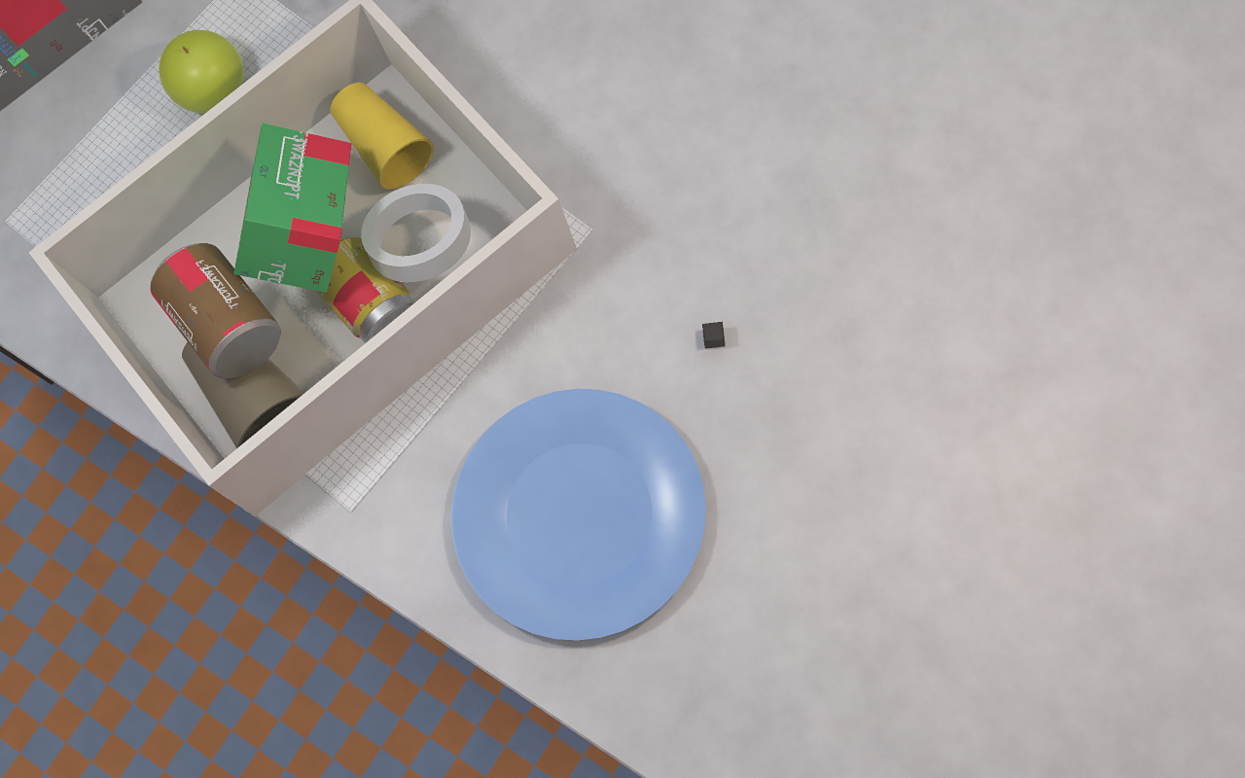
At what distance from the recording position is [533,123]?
5.109ft

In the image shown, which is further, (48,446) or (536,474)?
(48,446)

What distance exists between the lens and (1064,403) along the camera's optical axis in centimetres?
141.0

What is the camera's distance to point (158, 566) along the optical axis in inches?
87.02

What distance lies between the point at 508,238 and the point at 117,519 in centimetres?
110.5

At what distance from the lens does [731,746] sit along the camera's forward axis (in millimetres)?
1352

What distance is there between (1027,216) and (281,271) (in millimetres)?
699

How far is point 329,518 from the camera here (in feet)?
4.778

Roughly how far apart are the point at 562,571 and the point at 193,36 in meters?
0.654

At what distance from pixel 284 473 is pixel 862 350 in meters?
0.550

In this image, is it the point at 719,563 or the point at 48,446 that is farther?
the point at 48,446

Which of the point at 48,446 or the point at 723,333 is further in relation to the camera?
the point at 48,446

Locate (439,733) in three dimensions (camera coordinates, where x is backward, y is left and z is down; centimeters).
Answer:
(-209.3, 24.8, 46.7)

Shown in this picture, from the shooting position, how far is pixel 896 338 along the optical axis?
1.446 metres

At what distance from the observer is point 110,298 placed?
1.549m

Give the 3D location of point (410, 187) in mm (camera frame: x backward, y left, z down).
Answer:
(-1477, 202, -193)

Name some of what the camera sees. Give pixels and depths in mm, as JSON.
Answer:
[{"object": "can", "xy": [215, 310], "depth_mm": 1371}, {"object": "plate", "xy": [578, 514], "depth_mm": 1426}]

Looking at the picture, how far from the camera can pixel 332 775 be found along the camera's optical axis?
2.093 m
